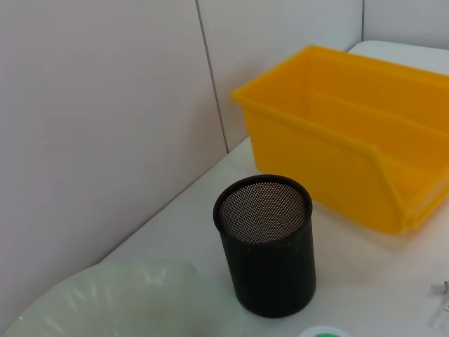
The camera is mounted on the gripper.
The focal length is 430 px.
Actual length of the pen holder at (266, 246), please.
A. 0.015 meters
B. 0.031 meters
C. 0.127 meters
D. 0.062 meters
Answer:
C
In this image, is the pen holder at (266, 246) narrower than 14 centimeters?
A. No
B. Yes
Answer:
B
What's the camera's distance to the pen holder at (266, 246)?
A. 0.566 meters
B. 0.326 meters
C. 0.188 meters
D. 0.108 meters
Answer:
B
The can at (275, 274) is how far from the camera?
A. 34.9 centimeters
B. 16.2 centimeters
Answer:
A
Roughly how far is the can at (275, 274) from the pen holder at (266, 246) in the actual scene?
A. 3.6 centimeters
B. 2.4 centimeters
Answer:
A
